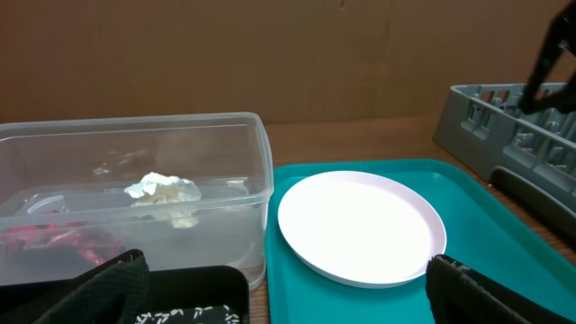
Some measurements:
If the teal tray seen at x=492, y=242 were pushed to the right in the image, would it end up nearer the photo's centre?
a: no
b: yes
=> a
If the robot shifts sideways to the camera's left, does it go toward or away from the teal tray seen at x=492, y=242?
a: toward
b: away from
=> b
